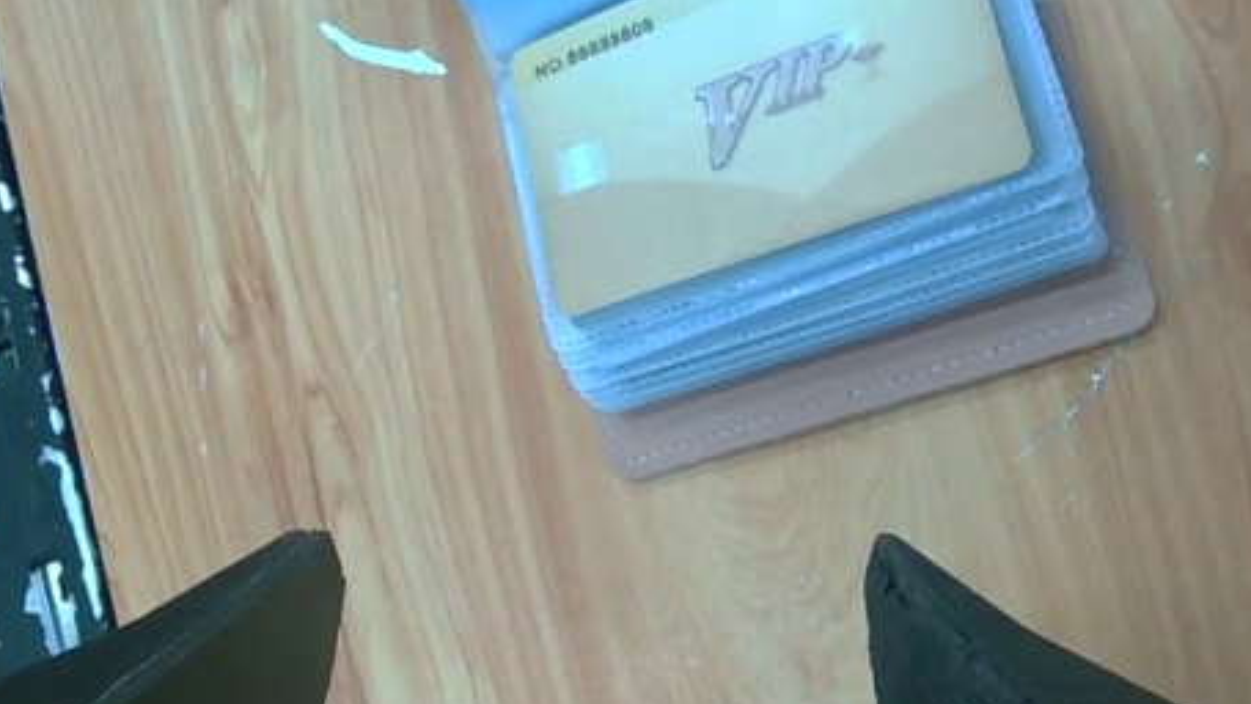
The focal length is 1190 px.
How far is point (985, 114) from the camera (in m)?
0.19
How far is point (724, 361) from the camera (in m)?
0.21
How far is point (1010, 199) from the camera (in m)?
0.18
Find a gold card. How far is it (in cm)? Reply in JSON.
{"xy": [771, 103], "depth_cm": 20.1}
